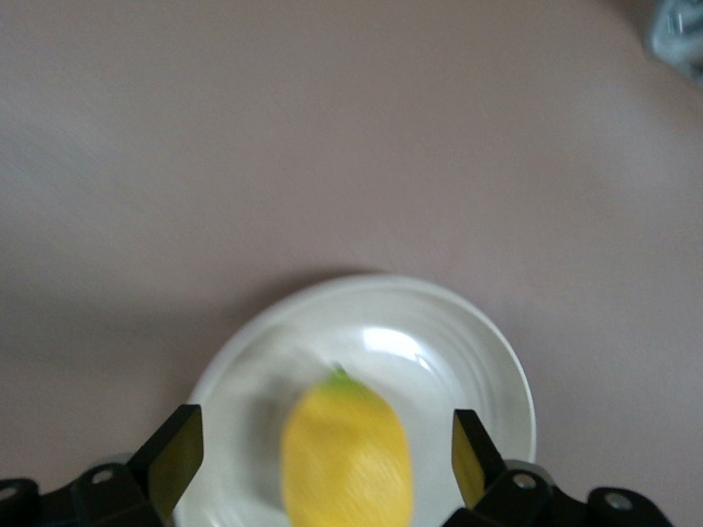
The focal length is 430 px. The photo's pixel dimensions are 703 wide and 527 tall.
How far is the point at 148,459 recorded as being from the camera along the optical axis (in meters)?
0.12

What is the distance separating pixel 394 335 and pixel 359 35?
0.555ft

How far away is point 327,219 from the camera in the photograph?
0.779 feet

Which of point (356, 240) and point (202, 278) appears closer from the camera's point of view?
point (202, 278)

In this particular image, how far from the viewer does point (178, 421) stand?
139mm

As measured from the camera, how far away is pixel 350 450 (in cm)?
19.2

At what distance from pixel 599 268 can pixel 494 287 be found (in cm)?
8.4

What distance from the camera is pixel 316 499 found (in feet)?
0.62

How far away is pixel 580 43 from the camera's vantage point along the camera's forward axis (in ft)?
0.91

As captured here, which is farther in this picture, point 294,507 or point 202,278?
point 202,278

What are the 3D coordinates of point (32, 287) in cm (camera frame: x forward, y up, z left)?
(20.0, -0.9, 15.3)

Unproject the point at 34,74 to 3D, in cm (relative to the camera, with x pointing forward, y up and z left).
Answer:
(19.5, 8.9, 14.8)

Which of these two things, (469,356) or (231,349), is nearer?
(231,349)

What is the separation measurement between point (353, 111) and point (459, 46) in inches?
3.14

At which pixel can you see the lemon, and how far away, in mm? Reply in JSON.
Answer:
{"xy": [346, 462], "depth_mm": 191}

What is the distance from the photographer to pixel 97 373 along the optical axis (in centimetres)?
21.0

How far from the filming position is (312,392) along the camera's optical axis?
0.21 meters

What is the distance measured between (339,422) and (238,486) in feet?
0.24
